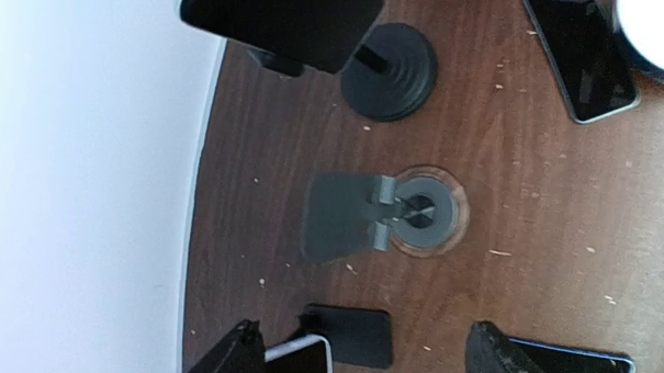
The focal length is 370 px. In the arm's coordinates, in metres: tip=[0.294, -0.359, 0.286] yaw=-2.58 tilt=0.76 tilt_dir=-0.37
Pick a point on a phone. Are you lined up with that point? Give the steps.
Phone: pixel (588, 65)
Where the gripper would land if lowered vertically: (506, 245)
Gap right in the picture ~ 0.094 m
Gap up in the picture ~ 0.165 m
Picture right, in the arm's axes = (cos(yaw), sin(yaw)) = (cos(-2.58), sin(-2.58)) = (-0.846, -0.533)
Picture up, in the arm's axes = (-sin(yaw), cos(yaw)) = (0.533, -0.846)
Move = gap right * picture right + gap up * picture up = 0.094 * (-0.846, -0.533) + 0.165 * (0.533, -0.846) = (0.008, -0.190) m
Goal = tip + move = (0.294, -0.359) + (0.008, -0.190) = (0.302, -0.549) m
Distance to move = sqrt(0.008**2 + (-0.190)**2) = 0.190 m
Lined up (within 0.02 m)? 0.190 >= 0.02, so no
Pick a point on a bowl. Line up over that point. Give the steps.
Bowl: pixel (656, 13)
Where the gripper would land if lowered vertically: (506, 245)
Gap right in the picture ~ 0.158 m
Gap up in the picture ~ 0.184 m
Picture right, in the arm's axes = (cos(yaw), sin(yaw)) = (cos(-2.58), sin(-2.58)) = (-0.846, -0.533)
Picture up, in the arm's axes = (-sin(yaw), cos(yaw)) = (0.533, -0.846)
Move = gap right * picture right + gap up * picture up = 0.158 * (-0.846, -0.533) + 0.184 * (0.533, -0.846) = (-0.036, -0.240) m
Goal = tip + move = (0.294, -0.359) + (-0.036, -0.240) = (0.258, -0.599) m
Distance to move = sqrt((-0.036)**2 + (-0.240)**2) = 0.243 m
Lined up before moving (within 0.02 m)? 0.243 >= 0.02, so no
